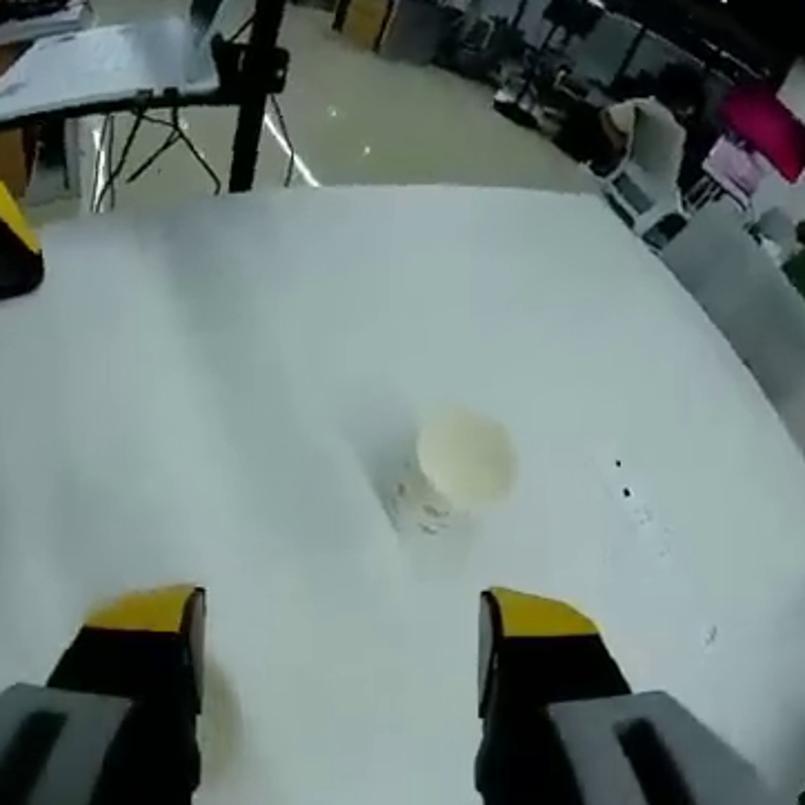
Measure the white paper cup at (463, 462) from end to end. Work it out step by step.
Physical size ≈ 8.6 cm
Edge pixels: (433, 532), (484, 416)
Size in the image = √((484 − 433)² + (532 − 416)²) = 127 px
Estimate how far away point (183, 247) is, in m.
0.454
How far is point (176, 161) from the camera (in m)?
1.821
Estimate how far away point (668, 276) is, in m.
0.777
